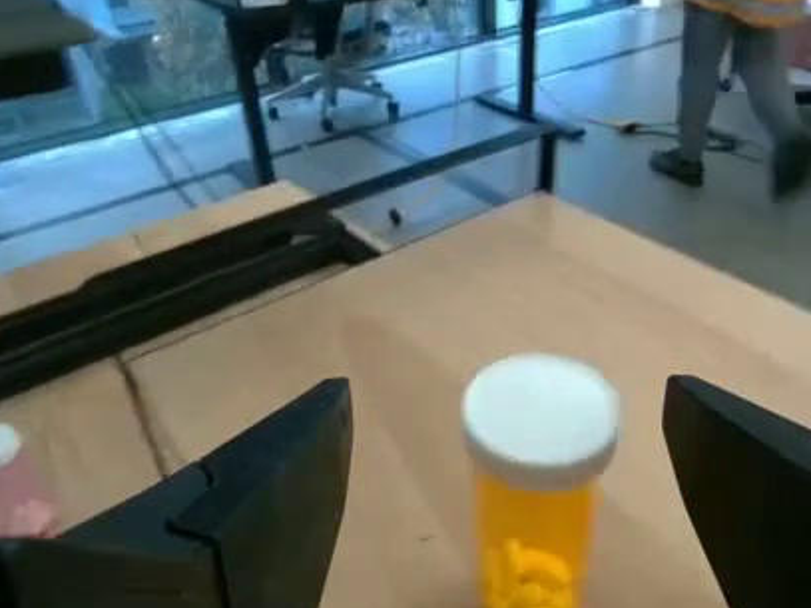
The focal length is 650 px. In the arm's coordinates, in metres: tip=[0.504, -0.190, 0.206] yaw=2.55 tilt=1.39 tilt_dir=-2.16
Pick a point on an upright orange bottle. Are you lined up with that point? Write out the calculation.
Upright orange bottle: at (535, 497)
Where the gripper would land if lowered vertically: (519, 408)
Error right in the image ≈ 0.003 m
Error up in the image ≈ -0.009 m
Image right, in the arm's axes = (cos(yaw), sin(yaw)) = (cos(2.55), sin(2.55)) = (-0.830, 0.558)
Image up, in the arm's axes = (-sin(yaw), cos(yaw)) = (-0.558, -0.830)
Move = error right × image right + error up × image up = 0.003 × (-0.830, 0.558) + (-0.009) × (-0.558, -0.830) = (0.003, 0.009) m
Target = tip + move = (0.504, -0.190) + (0.003, 0.009) = (0.507, -0.181) m
Length of the move = √(0.003² + 0.009²) = 0.009 m
Lined up (within 0.02 m)? 0.009 < 0.02, so yes
